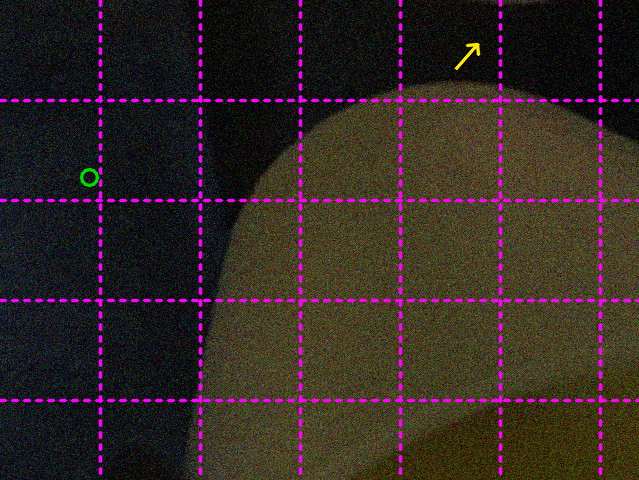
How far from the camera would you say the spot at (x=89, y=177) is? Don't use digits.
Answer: twenty-three centimetres
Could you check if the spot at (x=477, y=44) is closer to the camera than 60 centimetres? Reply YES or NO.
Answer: YES
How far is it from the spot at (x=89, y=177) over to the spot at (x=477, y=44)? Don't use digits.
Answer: nine centimetres
